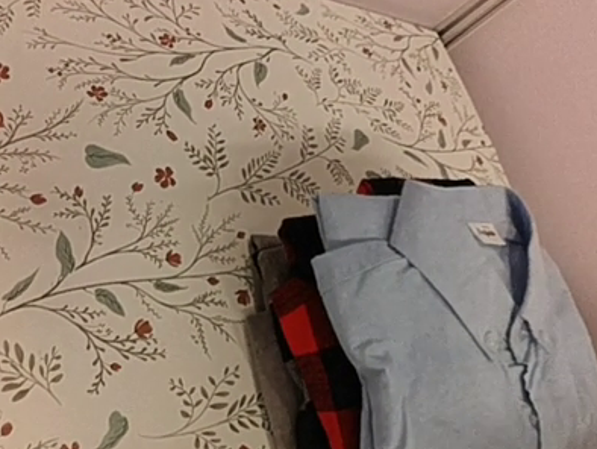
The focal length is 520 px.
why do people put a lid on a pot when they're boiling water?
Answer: the lid traps heat so the water boils faster.
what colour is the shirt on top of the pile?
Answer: the shirt on top is light blue.
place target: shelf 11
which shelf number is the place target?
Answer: shelf 11
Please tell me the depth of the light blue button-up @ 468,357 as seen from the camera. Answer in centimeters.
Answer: 29.0 cm
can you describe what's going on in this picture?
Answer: a few folded pieces of clothing are stacked on a surface with a floral pattern of branches, leaves and small flowers. a collared shirt lies on top, with checked and plain fabric peeking out below it. a plain pinkish surface runs along the right side.
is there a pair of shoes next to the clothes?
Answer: no, there aren't any shoes in view.
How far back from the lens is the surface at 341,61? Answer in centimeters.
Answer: 53.9 cm
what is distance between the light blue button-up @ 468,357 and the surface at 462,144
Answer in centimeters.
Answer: 39.7 cm
